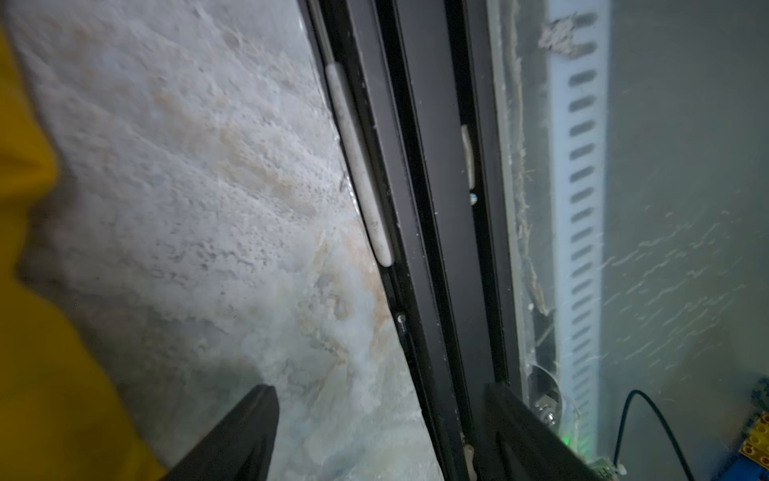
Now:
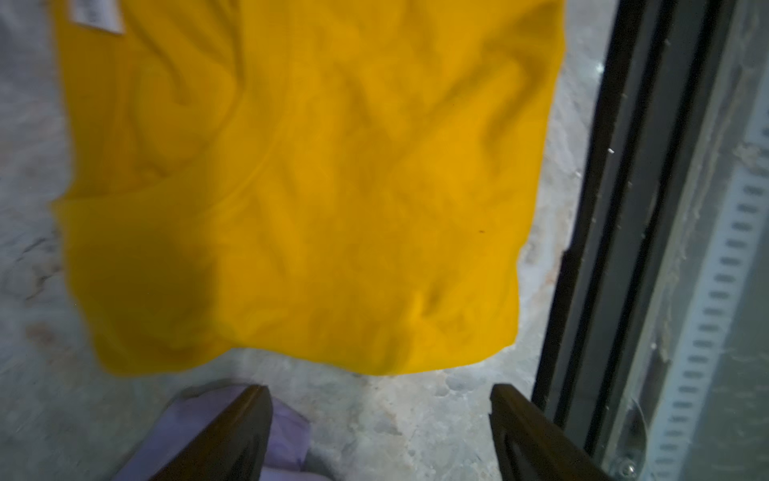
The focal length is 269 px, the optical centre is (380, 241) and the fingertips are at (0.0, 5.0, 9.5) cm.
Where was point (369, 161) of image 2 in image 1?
out of view
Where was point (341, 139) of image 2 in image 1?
out of view
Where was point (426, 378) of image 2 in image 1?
out of view
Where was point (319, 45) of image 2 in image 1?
out of view
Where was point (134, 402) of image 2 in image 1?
out of view
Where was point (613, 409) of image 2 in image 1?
[516, 381]
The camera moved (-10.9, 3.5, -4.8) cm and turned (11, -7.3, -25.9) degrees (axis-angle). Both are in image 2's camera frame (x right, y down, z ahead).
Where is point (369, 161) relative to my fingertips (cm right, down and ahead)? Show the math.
Same point in image 1: out of view, so can't triangulate
Estimated depth ≈ 12.5 cm
Right of the camera ≈ -0.5 cm
Down from the camera ≈ -3.5 cm
Offset = (right, down, depth) - fingertips = (-0.5, -3.5, 12.5) - (0.0, 5.0, 9.5) = (-0.5, -8.5, 3.0) cm
Between the fingers? no
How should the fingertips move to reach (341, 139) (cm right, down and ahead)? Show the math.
Same point in image 1: out of view, so can't triangulate
Estimated depth ≈ 12.3 cm
Right of the camera ≈ -1.8 cm
Down from the camera ≈ -4.4 cm
Offset = (right, down, depth) - fingertips = (-1.8, -4.4, 12.3) - (0.0, 5.0, 9.5) = (-1.8, -9.4, 2.8) cm
Between the fingers? no
